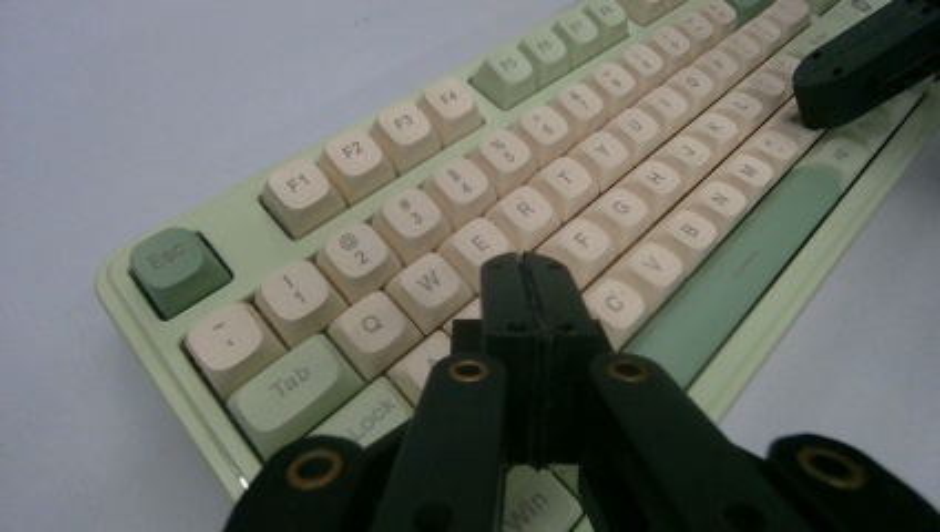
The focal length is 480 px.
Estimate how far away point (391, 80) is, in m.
0.221
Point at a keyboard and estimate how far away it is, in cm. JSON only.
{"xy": [608, 149], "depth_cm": 16.1}
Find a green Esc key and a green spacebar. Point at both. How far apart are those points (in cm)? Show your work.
Green Esc key: at (178, 269), depth ≈ 11.9 cm
Green spacebar: at (679, 338), depth ≈ 12.9 cm
Offset across the image ≈ 13.0 cm
Depth offset = 12.9 - 11.9 = 1.0 cm
Straight-line distance = √(offset across the image² + depth offset²) = √(13.0² + 1.0²) = 13.0 cm
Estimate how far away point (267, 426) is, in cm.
10.7
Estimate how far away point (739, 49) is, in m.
0.198
